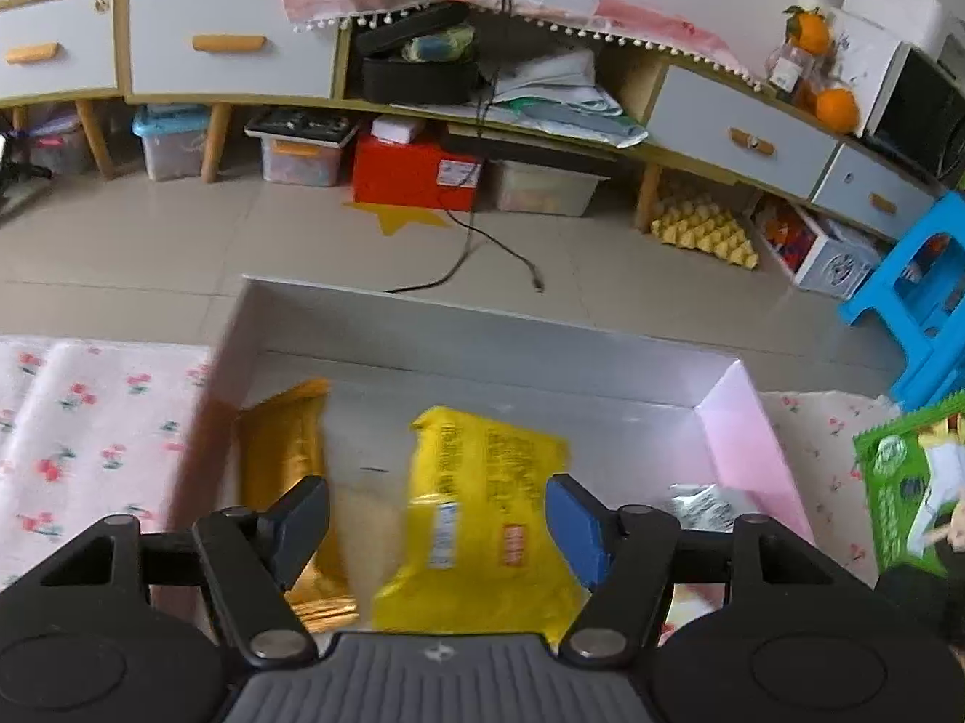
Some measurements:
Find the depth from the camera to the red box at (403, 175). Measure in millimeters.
920 mm.
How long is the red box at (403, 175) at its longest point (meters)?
0.225 m.
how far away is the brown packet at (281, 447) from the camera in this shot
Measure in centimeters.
20.0 cm.
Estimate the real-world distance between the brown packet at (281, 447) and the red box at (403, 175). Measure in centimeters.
80.4 cm.
